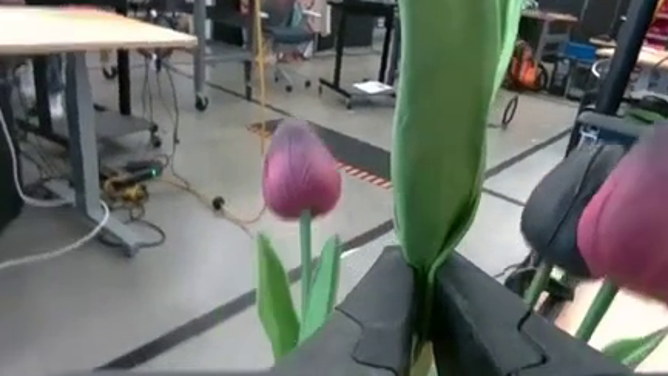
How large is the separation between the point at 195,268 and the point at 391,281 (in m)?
2.12

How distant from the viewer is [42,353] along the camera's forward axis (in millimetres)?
1626

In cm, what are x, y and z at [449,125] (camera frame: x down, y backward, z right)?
(-1.1, -8.9, 2.1)

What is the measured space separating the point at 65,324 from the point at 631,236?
194.3cm

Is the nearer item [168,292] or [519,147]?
[168,292]

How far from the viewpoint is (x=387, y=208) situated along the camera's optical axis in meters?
2.79

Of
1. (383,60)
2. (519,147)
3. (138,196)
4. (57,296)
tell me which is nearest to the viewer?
(57,296)

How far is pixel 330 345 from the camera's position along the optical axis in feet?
0.21

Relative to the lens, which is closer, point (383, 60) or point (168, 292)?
point (168, 292)

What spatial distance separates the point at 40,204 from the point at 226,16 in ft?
7.67

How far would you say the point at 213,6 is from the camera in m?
4.16

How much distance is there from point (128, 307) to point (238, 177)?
47.81 inches

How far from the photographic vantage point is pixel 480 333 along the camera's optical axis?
0.07 m

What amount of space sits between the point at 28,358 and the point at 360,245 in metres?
1.34

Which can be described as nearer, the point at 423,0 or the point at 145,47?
the point at 423,0

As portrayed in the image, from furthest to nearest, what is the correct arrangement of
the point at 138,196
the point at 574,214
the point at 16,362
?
the point at 138,196 > the point at 16,362 > the point at 574,214

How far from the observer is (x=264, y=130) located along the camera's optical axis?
146.82 inches

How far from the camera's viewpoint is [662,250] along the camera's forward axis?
0.12 m

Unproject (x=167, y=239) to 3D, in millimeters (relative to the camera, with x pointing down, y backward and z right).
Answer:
(228, -2281, -732)

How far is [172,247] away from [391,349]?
2.29 metres

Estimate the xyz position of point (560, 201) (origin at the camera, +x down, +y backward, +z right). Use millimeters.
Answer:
(4, -148, 69)

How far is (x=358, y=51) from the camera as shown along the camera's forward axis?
5660 millimetres

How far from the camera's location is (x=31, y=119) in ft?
10.01
